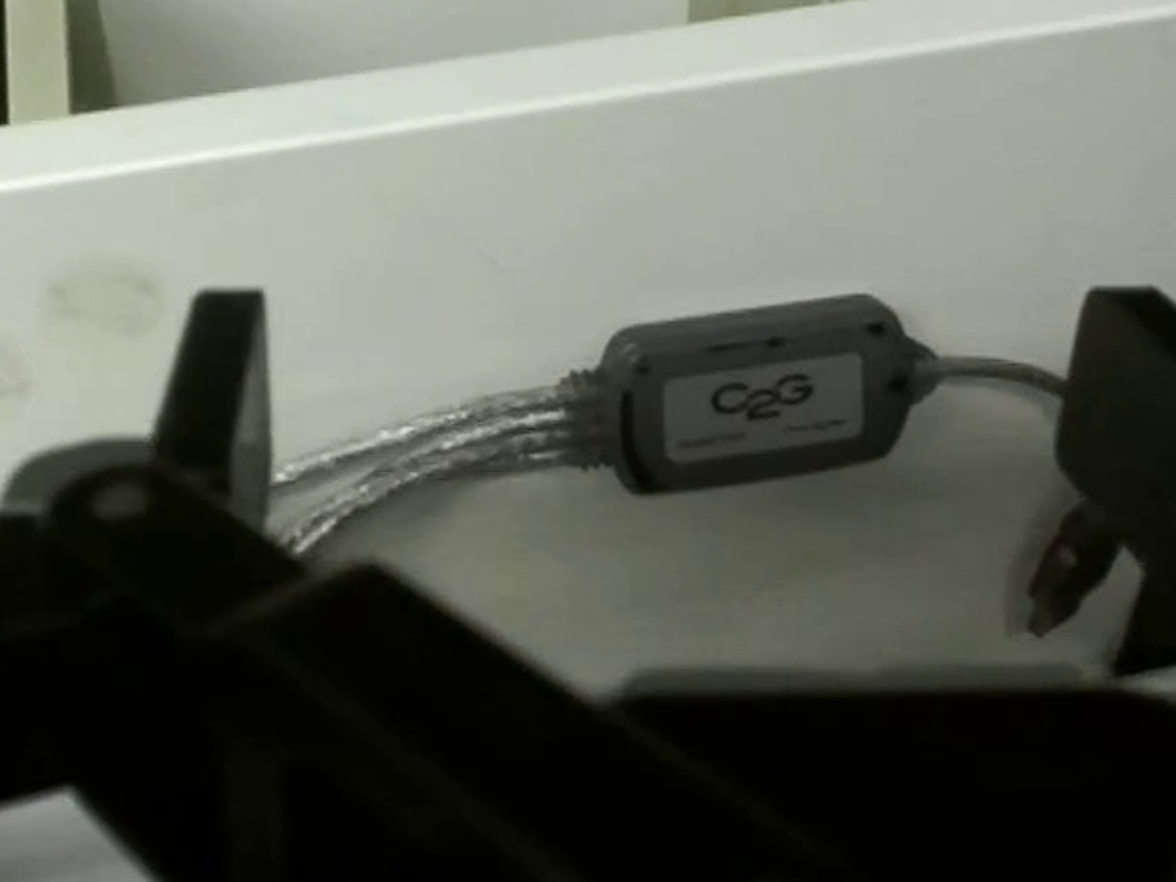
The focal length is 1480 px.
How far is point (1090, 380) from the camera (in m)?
0.159
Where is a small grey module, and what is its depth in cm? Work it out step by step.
Position in the image: (766, 406)
Edges: (664, 423), (865, 393)
Size in pixels = √((865 − 664)² + (423 − 393)²) = 203 px
Real size ≈ 3.6 cm
Depth = focal length × real size ÷ size in pixels = 1480 × 3.6 ÷ 203 = 26.2 cm
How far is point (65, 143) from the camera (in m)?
0.230
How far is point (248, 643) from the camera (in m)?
0.090
